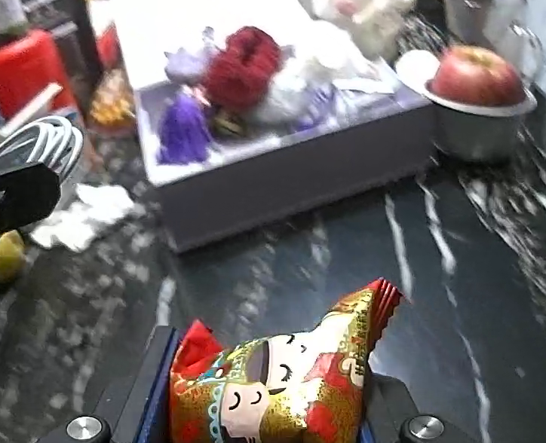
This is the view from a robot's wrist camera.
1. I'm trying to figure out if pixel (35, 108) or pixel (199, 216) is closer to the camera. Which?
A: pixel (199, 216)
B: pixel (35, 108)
A
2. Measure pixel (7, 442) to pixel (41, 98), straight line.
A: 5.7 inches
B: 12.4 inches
B
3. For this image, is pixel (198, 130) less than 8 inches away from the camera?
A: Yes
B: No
B
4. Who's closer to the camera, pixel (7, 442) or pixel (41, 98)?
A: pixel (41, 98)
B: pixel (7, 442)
B
